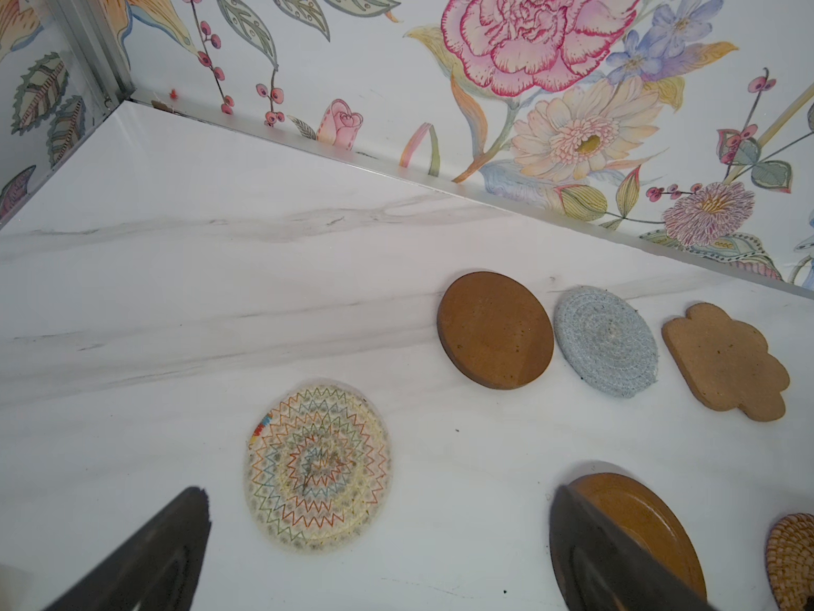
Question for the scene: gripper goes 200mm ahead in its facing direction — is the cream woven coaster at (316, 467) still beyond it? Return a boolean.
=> False
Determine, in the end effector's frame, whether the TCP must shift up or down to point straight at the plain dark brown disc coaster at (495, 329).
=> Down.
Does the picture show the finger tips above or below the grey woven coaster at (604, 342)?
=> Below.
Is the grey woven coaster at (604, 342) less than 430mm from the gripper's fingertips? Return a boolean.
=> True
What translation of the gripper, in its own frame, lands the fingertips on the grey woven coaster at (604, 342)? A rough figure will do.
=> Right: 214mm, down: 92mm and forward: 224mm.
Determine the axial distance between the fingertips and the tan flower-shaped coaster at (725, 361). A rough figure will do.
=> Roughly 226mm.
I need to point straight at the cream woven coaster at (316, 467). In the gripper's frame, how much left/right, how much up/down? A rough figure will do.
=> Left: 45mm and down: 120mm.
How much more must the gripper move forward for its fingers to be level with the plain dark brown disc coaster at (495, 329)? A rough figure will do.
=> Roughly 213mm.
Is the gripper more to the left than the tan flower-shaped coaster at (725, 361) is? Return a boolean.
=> True
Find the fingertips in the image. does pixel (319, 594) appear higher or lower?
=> Lower.
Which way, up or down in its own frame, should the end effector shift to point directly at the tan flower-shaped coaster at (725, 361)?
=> Down.
